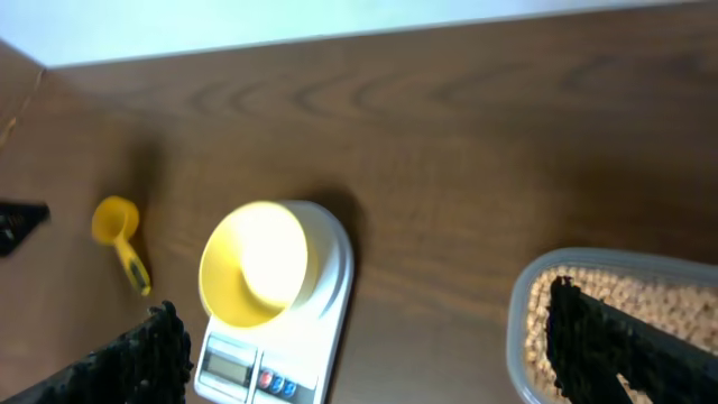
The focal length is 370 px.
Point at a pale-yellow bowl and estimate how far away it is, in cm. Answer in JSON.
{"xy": [255, 271], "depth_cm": 38.3}
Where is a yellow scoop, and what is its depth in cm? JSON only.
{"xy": [116, 219], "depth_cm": 52.3}
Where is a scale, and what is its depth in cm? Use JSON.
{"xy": [267, 363], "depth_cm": 36.5}
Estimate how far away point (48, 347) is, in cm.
51.1
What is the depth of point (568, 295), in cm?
8.5
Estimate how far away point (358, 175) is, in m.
0.428
